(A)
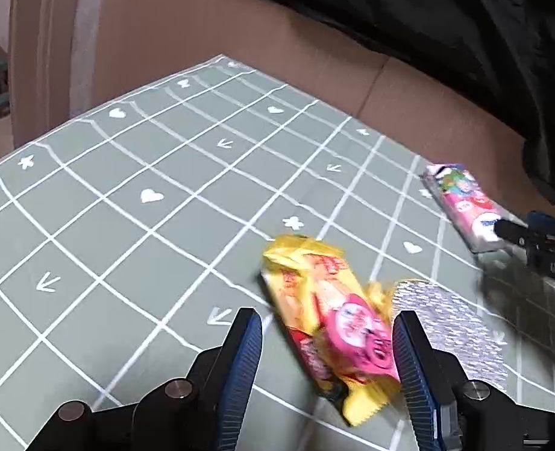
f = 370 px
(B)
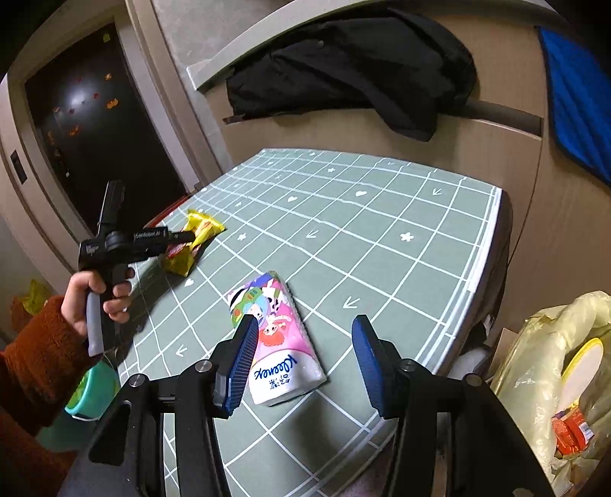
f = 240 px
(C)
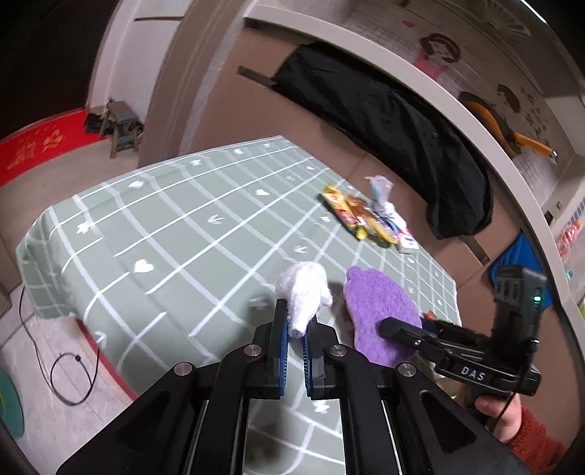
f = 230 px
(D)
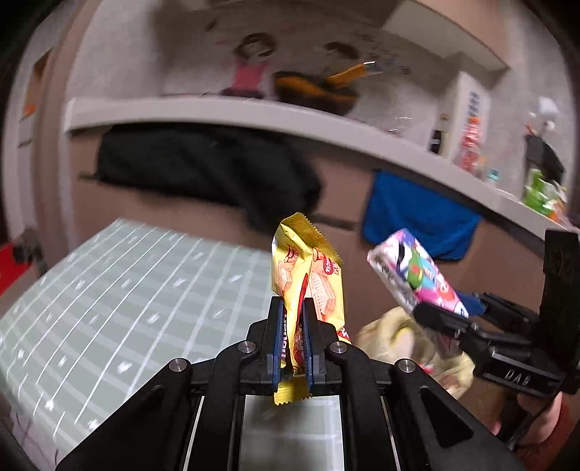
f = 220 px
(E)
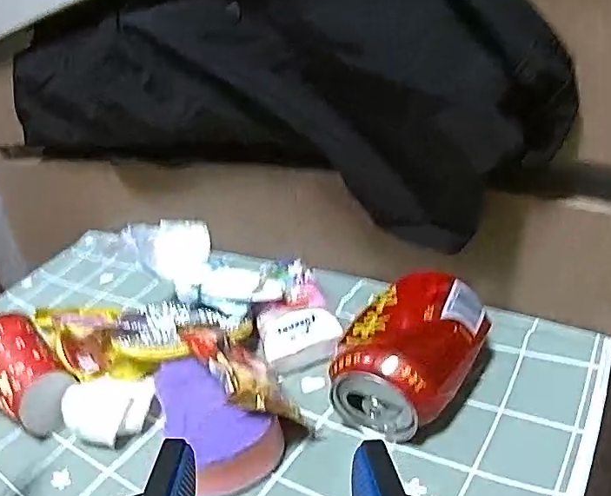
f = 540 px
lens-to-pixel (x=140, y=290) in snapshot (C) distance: 14.1 cm
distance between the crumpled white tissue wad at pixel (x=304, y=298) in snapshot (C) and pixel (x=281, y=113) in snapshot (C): 54.9 cm
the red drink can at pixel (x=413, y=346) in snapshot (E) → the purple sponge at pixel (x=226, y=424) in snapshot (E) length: 11.1 cm
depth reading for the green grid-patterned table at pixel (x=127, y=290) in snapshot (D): 30.5 cm
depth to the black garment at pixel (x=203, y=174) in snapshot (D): 43.6 cm
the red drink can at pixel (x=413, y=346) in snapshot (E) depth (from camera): 28.5 cm
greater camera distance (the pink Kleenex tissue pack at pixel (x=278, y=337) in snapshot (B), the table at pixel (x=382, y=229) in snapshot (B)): The table
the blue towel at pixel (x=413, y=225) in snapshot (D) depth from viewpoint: 47.3 cm
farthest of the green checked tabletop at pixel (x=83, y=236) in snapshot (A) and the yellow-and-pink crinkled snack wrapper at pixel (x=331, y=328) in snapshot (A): The green checked tabletop
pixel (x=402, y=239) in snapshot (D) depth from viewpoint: 15.9 cm
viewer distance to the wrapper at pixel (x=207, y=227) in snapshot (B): 33.7 cm
